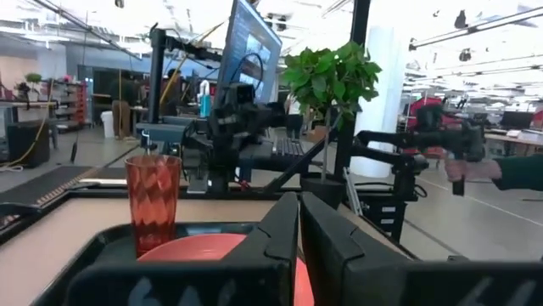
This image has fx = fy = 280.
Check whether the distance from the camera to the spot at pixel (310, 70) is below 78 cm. Yes.
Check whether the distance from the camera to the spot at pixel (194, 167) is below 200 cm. Yes.
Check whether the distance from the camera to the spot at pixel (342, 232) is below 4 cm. No.
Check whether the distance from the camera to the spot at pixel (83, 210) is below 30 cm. No.
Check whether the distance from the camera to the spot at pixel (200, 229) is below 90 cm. Yes.
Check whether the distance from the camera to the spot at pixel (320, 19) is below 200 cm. No.
